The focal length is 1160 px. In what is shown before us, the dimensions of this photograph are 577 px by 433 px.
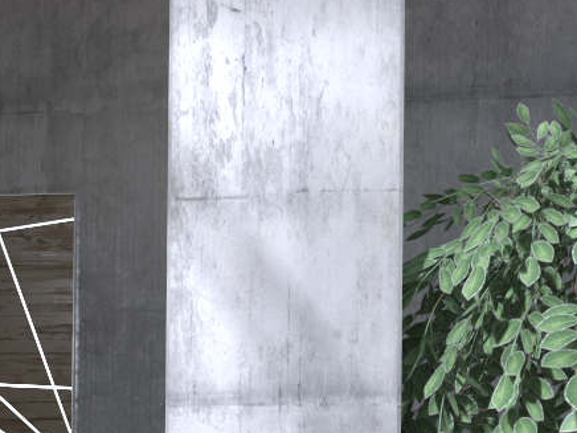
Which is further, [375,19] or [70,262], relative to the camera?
[70,262]

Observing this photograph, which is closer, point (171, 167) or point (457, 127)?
point (171, 167)

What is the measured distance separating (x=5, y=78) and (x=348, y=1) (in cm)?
398

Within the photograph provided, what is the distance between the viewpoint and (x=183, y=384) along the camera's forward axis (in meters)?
2.00

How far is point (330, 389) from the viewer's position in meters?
1.98

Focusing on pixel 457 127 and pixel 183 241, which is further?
pixel 457 127

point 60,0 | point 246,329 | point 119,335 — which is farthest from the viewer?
point 60,0

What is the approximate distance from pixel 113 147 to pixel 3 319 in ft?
3.19

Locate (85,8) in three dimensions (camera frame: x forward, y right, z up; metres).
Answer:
(5.86, -0.98, 0.97)

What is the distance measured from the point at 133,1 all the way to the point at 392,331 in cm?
413

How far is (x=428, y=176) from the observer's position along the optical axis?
18.2 feet

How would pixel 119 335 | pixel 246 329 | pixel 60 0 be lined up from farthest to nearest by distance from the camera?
1. pixel 60 0
2. pixel 119 335
3. pixel 246 329

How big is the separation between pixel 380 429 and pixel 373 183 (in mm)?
420

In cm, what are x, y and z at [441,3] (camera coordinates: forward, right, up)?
(572, 69, 95)

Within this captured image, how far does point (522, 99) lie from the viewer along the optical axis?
5586 millimetres

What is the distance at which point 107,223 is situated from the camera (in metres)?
5.61

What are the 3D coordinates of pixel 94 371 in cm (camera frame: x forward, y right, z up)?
(546, -92, -72)

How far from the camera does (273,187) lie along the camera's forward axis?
2063 mm

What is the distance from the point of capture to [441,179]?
5536 millimetres

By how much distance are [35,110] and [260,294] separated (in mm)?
3971

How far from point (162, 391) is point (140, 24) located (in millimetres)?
1747

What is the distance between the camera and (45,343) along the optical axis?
18.0 ft

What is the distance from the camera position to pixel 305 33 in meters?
2.12
